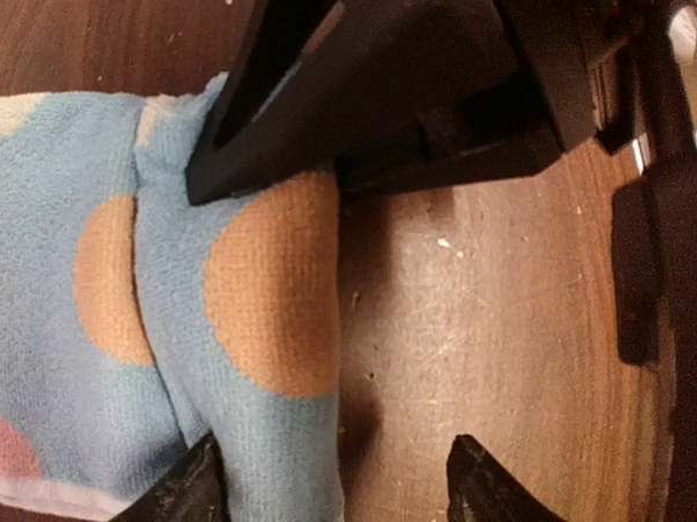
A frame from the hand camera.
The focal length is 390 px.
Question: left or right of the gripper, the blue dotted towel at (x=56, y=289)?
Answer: left

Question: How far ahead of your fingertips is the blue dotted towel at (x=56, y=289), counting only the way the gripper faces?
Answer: around 1.3 cm

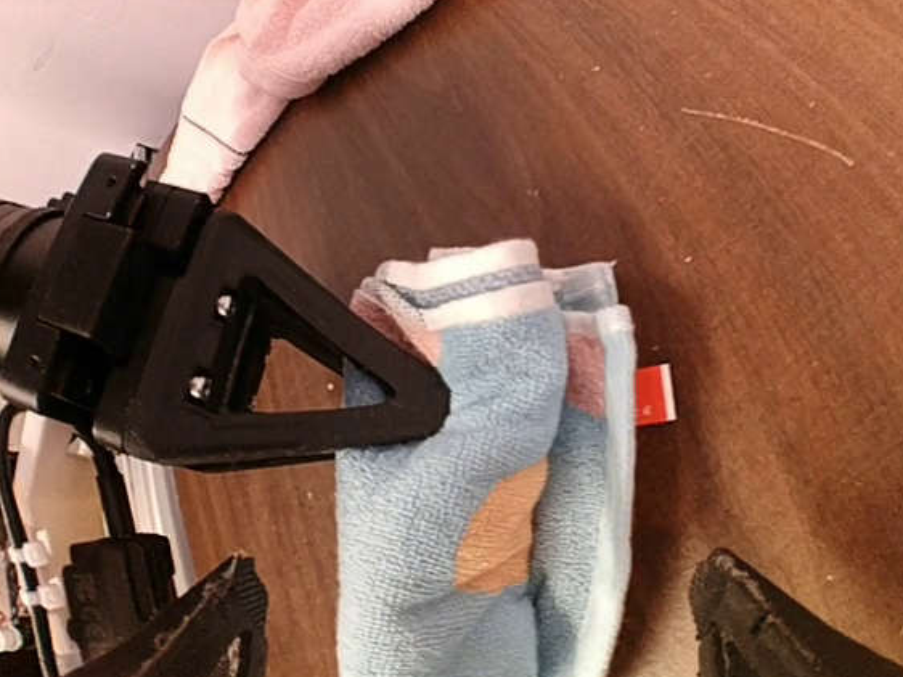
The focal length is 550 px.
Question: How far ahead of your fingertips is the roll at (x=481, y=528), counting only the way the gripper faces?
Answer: around 2.4 cm

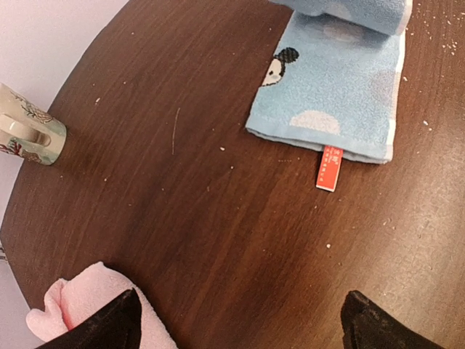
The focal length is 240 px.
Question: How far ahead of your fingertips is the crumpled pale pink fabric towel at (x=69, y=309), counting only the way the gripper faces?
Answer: around 6.3 cm

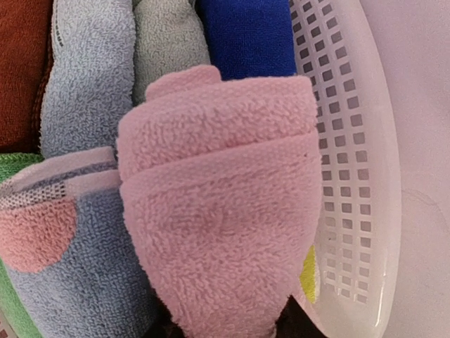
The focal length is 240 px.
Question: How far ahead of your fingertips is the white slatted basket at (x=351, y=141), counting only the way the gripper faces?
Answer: around 5.9 cm

